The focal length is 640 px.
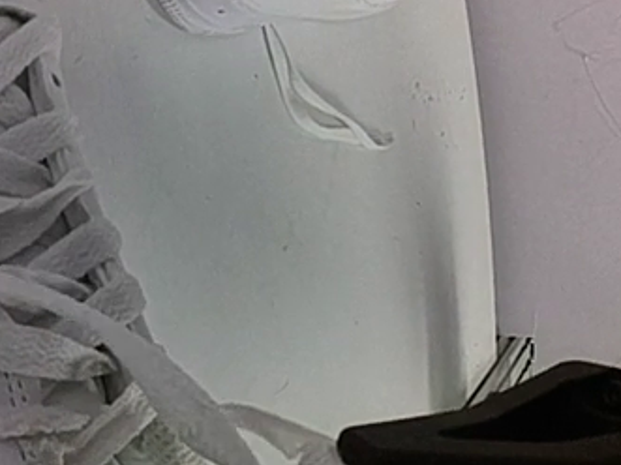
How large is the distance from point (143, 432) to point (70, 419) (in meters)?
0.018

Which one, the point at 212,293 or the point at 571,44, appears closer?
the point at 212,293

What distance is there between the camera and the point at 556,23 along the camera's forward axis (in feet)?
1.925

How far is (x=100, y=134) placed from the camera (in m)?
0.233

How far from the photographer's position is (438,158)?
52.1 cm

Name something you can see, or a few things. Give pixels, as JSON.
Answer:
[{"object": "lace", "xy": [92, 330]}]

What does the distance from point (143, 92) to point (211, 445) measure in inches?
6.98

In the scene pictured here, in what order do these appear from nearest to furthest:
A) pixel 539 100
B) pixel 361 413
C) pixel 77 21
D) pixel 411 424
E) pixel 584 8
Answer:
pixel 411 424, pixel 77 21, pixel 361 413, pixel 584 8, pixel 539 100

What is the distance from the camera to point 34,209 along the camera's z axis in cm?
11.2

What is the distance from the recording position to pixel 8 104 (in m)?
0.117

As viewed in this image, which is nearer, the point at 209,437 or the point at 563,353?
the point at 209,437

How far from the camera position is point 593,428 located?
12.1 centimetres

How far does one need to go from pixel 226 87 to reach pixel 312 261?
11.3cm

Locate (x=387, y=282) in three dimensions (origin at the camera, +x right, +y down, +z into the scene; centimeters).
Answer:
(5.3, 3.4, 43.7)

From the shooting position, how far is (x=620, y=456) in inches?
3.34

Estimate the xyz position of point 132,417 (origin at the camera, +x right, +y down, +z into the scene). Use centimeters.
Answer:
(-3.2, 3.4, 10.9)

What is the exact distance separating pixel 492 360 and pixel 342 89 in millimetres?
392

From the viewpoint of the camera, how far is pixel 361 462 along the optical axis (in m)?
0.087
